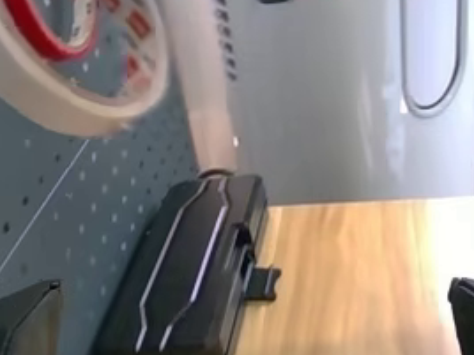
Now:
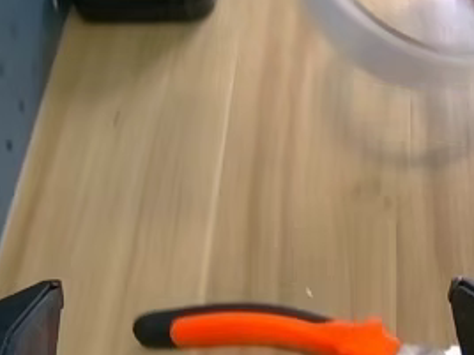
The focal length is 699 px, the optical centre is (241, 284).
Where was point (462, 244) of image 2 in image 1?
out of view
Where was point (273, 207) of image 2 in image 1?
out of view
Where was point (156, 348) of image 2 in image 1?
out of view
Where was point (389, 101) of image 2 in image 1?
out of view
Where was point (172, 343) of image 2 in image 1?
out of view
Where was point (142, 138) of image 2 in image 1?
out of view
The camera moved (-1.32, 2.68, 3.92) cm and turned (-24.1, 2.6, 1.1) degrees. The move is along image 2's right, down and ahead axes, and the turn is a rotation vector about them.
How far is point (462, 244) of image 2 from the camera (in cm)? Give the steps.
Match in image 1: out of view, so can't triangulate
Estimated depth ≈ 29.7 cm
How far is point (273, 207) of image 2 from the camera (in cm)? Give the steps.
Match in image 1: out of view, so can't triangulate
Estimated depth ≈ 31.4 cm
